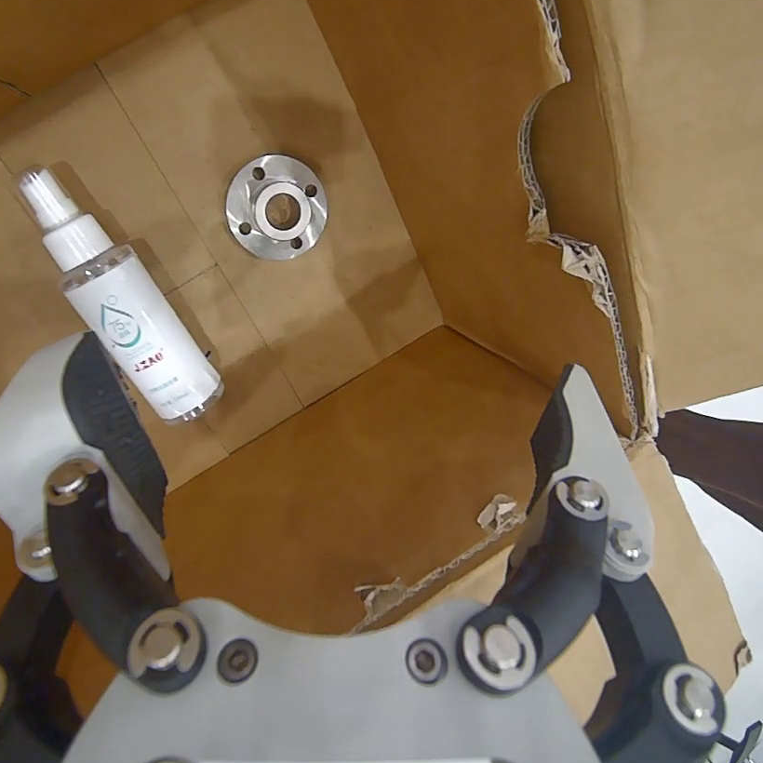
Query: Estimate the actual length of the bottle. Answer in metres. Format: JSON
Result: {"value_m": 0.141}
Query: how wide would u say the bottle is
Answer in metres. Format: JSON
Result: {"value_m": 0.036}
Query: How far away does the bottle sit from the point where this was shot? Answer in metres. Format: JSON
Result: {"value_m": 0.199}
